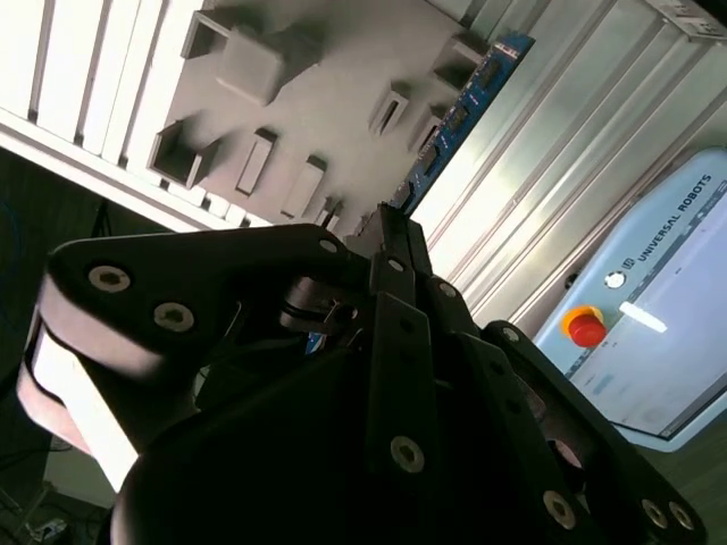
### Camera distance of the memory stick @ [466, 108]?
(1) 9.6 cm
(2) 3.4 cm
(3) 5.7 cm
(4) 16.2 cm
4

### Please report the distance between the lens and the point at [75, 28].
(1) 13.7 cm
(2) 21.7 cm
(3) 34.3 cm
3

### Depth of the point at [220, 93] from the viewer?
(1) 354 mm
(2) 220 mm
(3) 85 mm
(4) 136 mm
1

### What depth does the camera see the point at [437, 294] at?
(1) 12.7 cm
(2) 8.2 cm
1

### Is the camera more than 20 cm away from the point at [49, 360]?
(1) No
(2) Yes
1

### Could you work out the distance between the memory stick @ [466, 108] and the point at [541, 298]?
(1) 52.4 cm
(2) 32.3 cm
2

